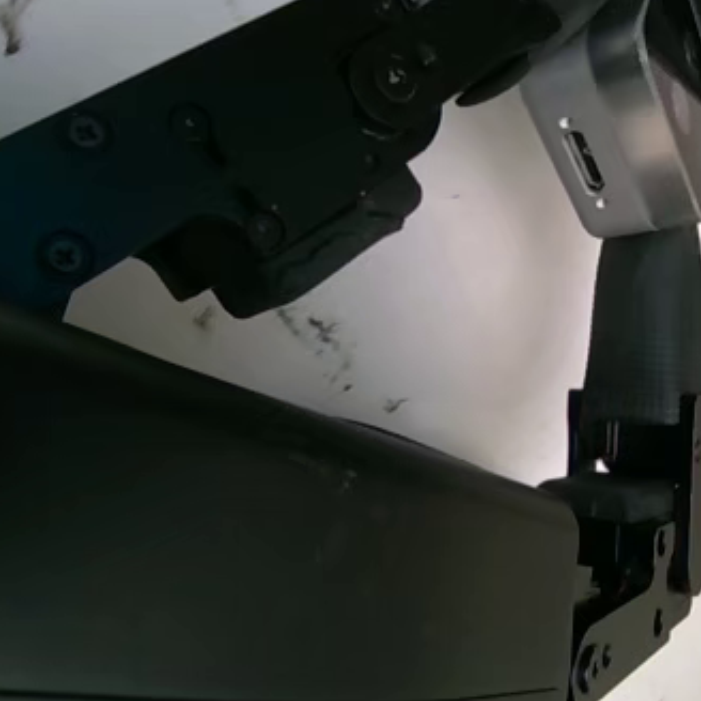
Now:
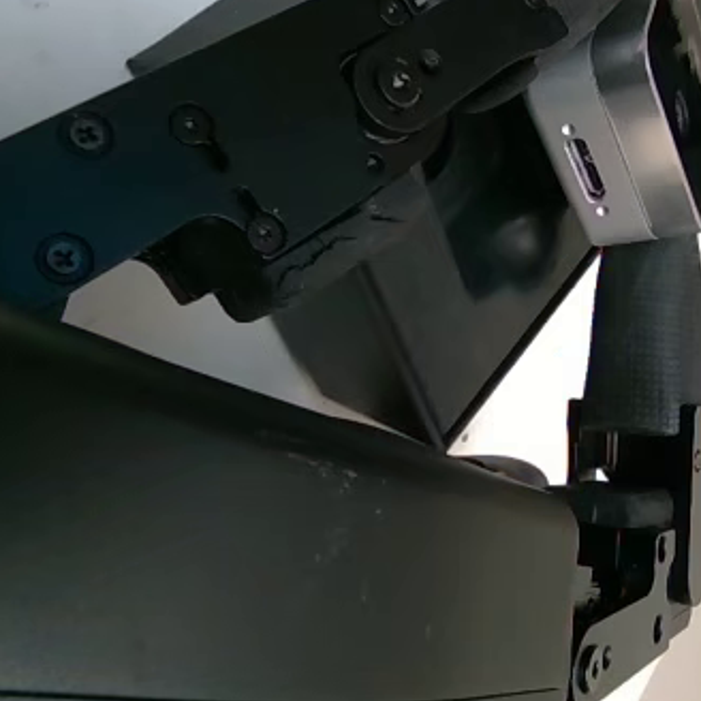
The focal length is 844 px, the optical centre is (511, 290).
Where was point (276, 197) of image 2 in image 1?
on the gripper
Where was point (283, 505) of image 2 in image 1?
on the gripper
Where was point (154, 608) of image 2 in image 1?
on the gripper
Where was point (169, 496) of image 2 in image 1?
on the gripper
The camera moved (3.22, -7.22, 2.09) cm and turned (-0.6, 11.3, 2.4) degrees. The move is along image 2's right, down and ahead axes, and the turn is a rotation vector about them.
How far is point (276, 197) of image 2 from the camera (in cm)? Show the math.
Match in image 1: it moves with the camera, so can't triangulate
Estimated depth ~ 8.3 cm
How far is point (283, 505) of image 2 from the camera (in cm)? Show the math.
Match in image 1: it moves with the camera, so can't triangulate
Estimated depth ~ 6.6 cm
